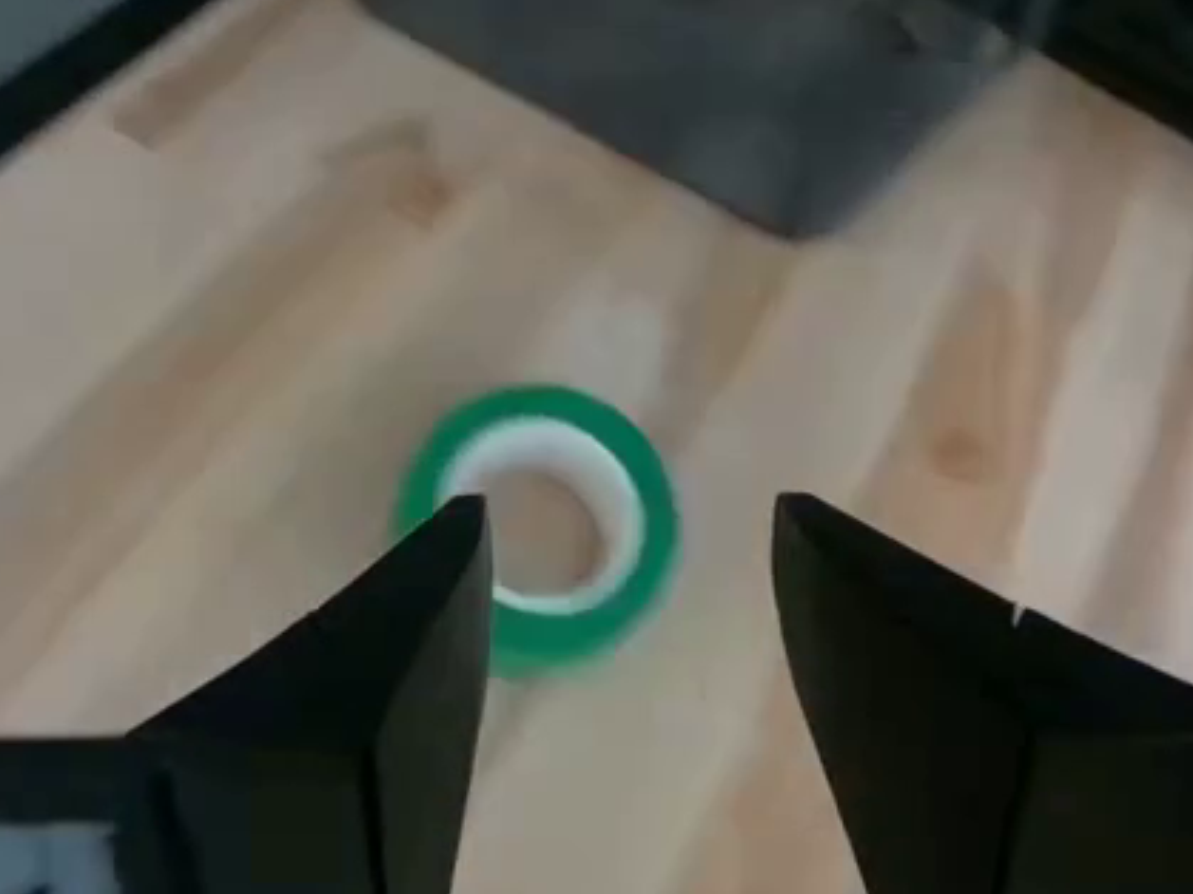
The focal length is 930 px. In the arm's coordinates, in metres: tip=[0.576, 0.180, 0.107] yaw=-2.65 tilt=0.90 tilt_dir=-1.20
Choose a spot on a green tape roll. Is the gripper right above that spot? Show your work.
Green tape roll: pixel (545, 533)
Where the gripper would land: (536, 725)
Offset right in the image ≈ 0.001 m
Offset up in the image ≈ 0.042 m
Image right, in the arm's axes = (cos(yaw), sin(yaw)) = (cos(-2.65), sin(-2.65)) = (-0.882, -0.472)
Image up, in the arm's axes = (-sin(yaw), cos(yaw)) = (0.472, -0.882)
Move = offset right · image right + offset up · image up = 0.001 · (-0.882, -0.472) + 0.042 · (0.472, -0.882) = (0.019, -0.038) m
New position = tip + move = (0.576, 0.180) + (0.019, -0.038) = (0.595, 0.142) m
Distance to move = √(0.019² + (-0.038)²) = 0.042 m
Lined up (within 0.02 m)? 0.042 ≥ 0.02, so no
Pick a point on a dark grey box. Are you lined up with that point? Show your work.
Dark grey box: pixel (713, 52)
Where the gripper would land: (536, 725)
Offset right in the image ≈ 0.035 m
Offset up in the image ≈ 0.154 m
Image right, in the arm's axes = (cos(yaw), sin(yaw)) = (cos(-2.65), sin(-2.65)) = (-0.882, -0.472)
Image up, in the arm's axes = (-sin(yaw), cos(yaw)) = (0.472, -0.882)
Move = offset right · image right + offset up · image up = 0.035 · (-0.882, -0.472) + 0.154 · (0.472, -0.882) = (0.042, -0.152) m
New position = tip + move = (0.576, 0.180) + (0.042, -0.152) = (0.618, 0.028) m
Distance to move = √(0.042² + (-0.152)²) = 0.158 m
Lined up (within 0.02 m)? 0.158 ≥ 0.02, so no
